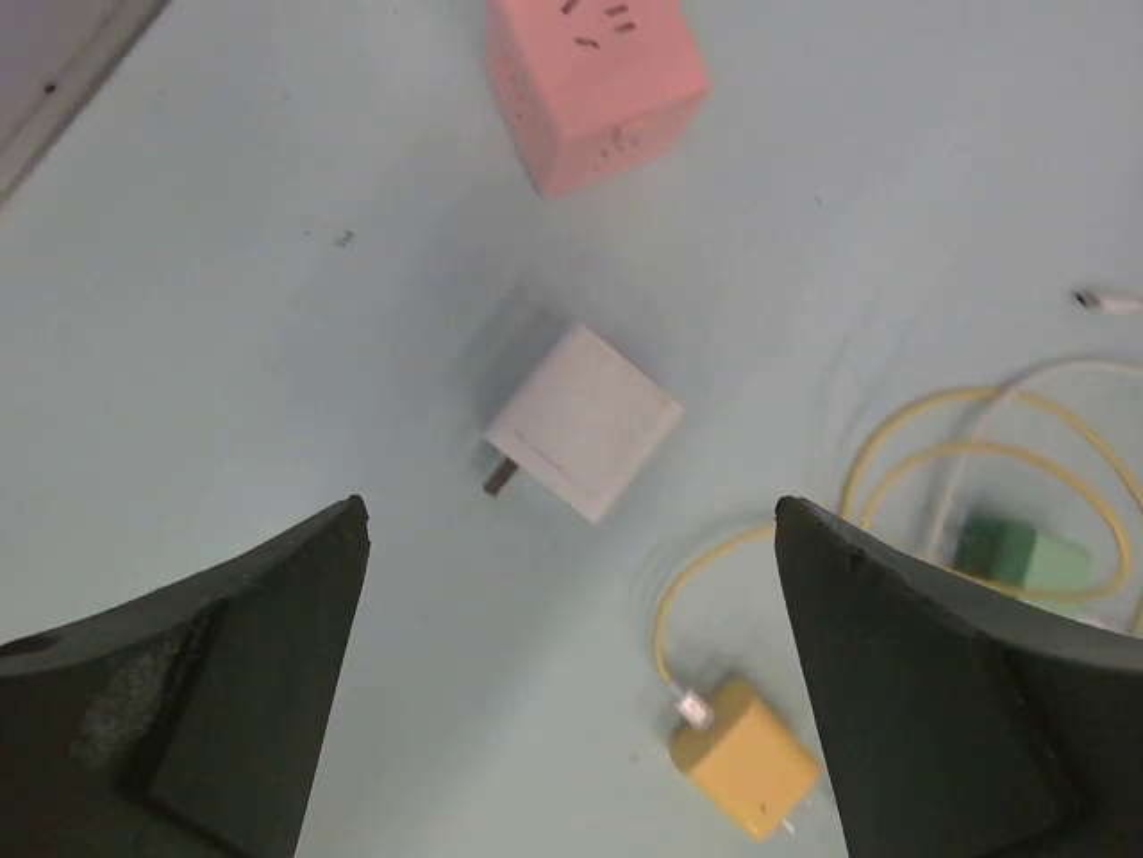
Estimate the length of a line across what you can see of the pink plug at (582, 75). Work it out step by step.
Physical span ~ 7.7 cm
Edges: (500, 107), (690, 34)
Span in pixels = sqrt((690 - 500)**2 + (107 - 34)**2) = 204 px
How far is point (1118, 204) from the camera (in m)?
0.329
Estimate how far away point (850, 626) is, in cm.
10.8
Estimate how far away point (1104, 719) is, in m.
0.056
